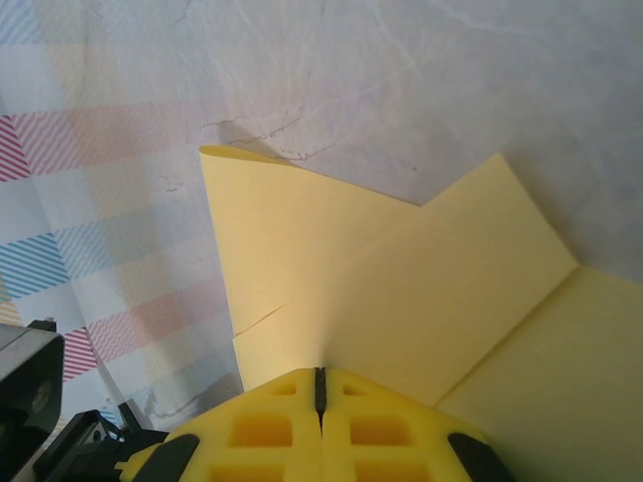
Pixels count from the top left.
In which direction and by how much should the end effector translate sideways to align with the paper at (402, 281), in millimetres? right: 13
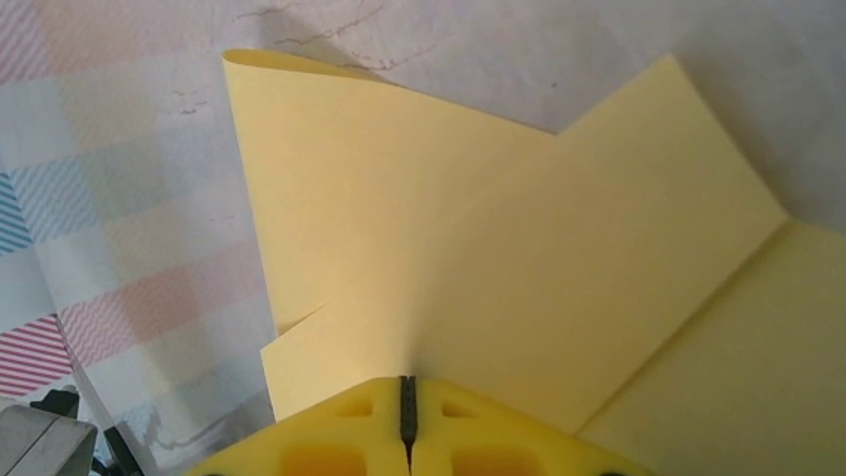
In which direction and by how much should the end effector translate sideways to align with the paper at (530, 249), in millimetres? right: 12
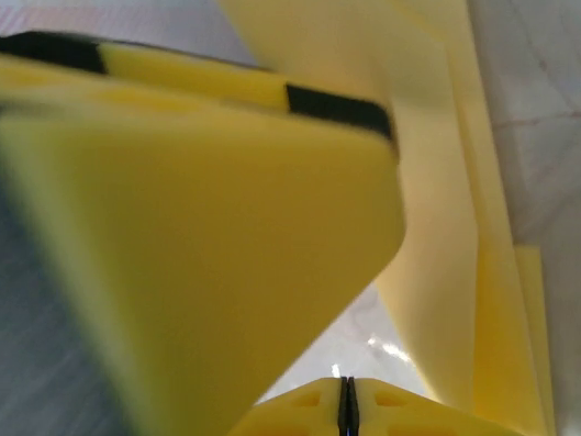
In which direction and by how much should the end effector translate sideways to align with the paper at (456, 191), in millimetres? right: 22
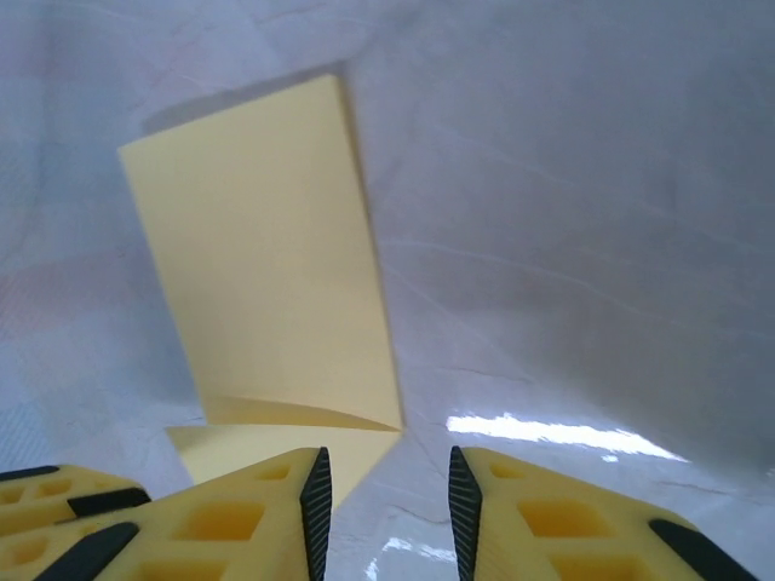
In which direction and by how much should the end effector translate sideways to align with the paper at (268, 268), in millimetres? left: 38
